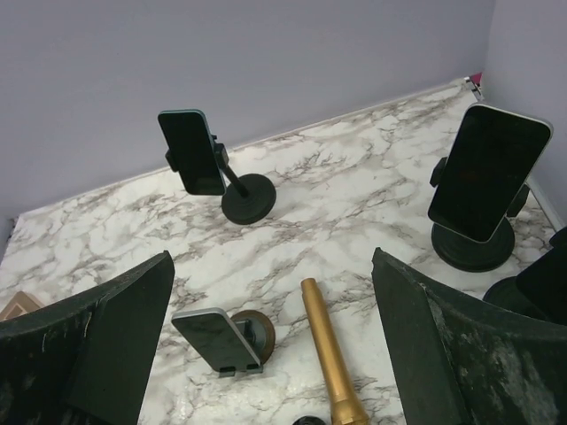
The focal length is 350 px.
Q: If you nudge a selection box from the gold cylinder near <347, 411> to the low phone near <207, 329> on this image using arrow keys, do you press right or left?
[1] left [2] right
A: 1
Q: Suppose the image is a map with north at the top. Is the gold cylinder near <347, 411> north of the low phone near <207, 329>?
[1] no [2] yes
A: 1
Q: Along the camera's left-right direction, which way would the low phone near <207, 329> have to move to get closer to the gold cylinder near <347, 411>: left or right?
[1] right [2] left
A: 1
